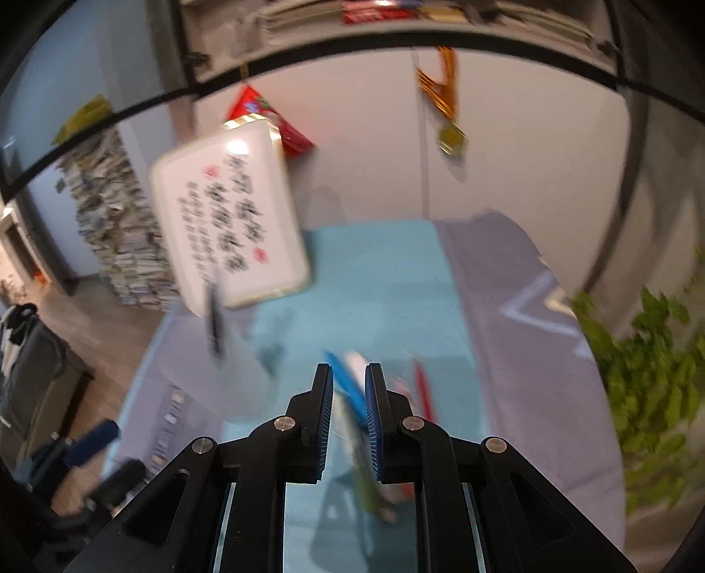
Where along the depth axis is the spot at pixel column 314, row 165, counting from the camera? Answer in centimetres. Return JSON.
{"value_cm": 55.5}

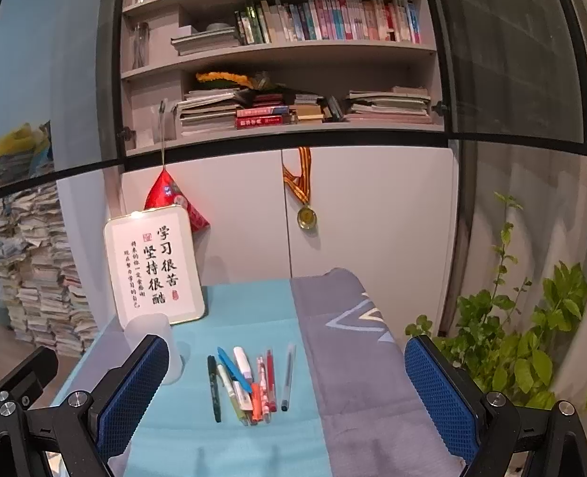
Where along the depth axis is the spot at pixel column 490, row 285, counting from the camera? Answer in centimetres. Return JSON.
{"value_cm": 77.6}

